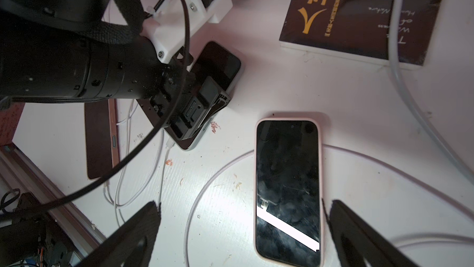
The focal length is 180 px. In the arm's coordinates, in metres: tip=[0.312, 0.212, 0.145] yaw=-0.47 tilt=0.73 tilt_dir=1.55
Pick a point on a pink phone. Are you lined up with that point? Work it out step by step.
Pink phone: at (289, 188)
Where the gripper would land if it went straight down: (279, 176)
Error right in the picture ~ 0.010 m
Error up in the picture ~ -0.012 m
Picture right, in the arm's axes = (cos(yaw), sin(yaw)) = (cos(-0.47), sin(-0.47)) = (0.892, -0.453)
Picture up, in the arm's axes = (-sin(yaw), cos(yaw)) = (0.453, 0.892)
Move = error right * picture right + error up * picture up = 0.010 * (0.892, -0.453) + (-0.012) * (0.453, 0.892) = (0.003, -0.015) m
New position = tip + move = (0.312, 0.212) + (0.003, -0.015) = (0.315, 0.197) m
Distance to move = sqrt(0.003**2 + (-0.015)**2) = 0.015 m
Lined up (within 0.02 m)? 0.015 < 0.02, so yes
